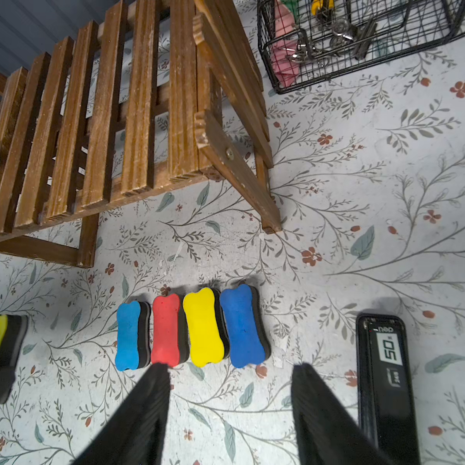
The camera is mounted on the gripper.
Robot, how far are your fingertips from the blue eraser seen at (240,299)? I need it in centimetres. It's 17.0 centimetres.
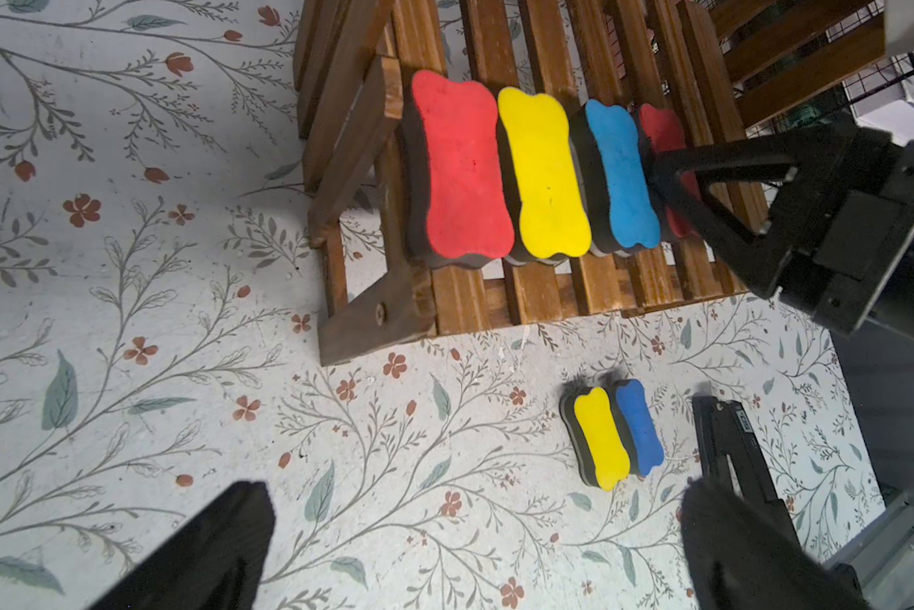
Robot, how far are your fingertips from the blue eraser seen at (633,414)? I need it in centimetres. It's 31.2 centimetres.
